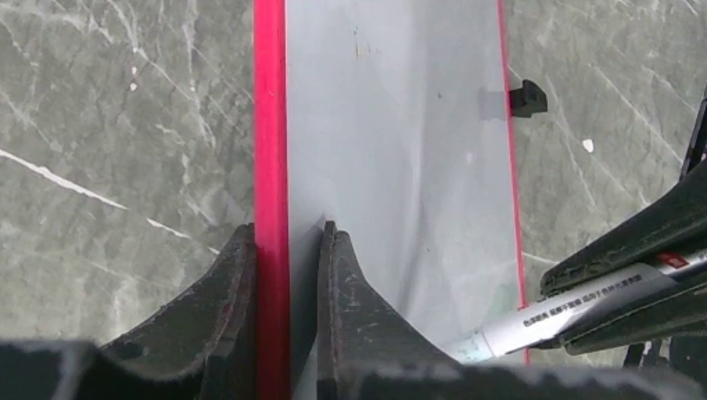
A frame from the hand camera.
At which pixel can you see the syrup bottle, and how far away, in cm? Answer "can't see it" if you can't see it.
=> can't see it
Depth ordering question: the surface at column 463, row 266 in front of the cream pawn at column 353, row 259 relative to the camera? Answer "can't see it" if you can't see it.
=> can't see it
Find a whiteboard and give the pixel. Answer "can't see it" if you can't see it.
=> column 388, row 44
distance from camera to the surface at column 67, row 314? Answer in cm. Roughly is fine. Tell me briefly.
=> The camera sees the surface at column 67, row 314 at a depth of 33 cm.
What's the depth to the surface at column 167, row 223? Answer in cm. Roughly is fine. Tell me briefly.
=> The z-distance from the camera to the surface at column 167, row 223 is 35 cm.
